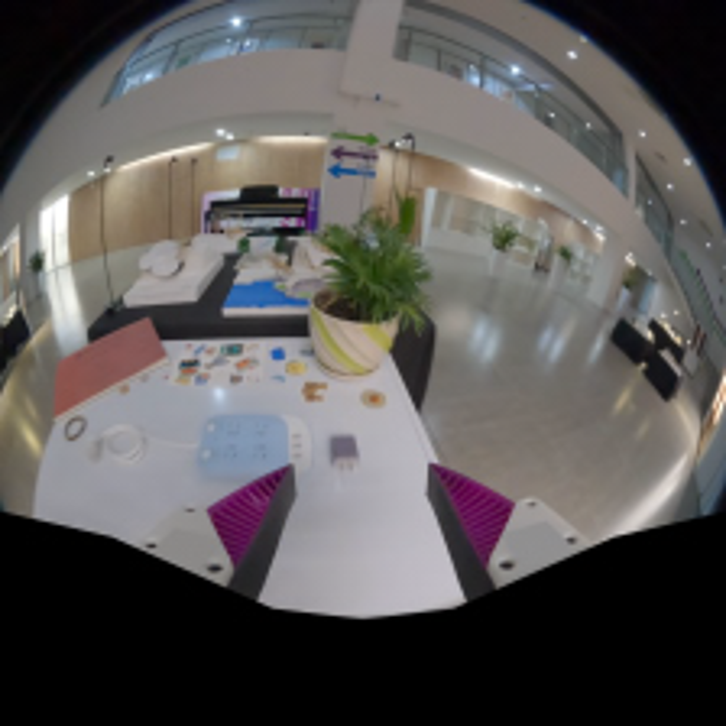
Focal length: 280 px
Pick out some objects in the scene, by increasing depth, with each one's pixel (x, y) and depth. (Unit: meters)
potted green plant: [406, 209], 0.460 m
potted green plant: [371, 293], 0.479 m
round wooden coaster: [374, 400], 0.552 m
yellow sticker: [296, 367], 0.600 m
black bench: [413, 354], 0.911 m
directional arrow sign: [338, 170], 2.806 m
potted green plant: [503, 234], 4.152 m
potted green plant: [562, 260], 4.728 m

